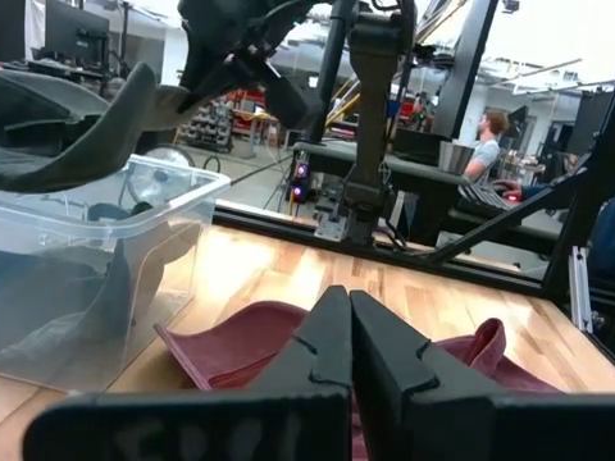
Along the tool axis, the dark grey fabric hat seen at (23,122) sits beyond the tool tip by 20 centimeters.
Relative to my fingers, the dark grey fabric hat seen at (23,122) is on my left.
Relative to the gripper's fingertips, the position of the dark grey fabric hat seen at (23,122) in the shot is higher.
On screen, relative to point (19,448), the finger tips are higher.
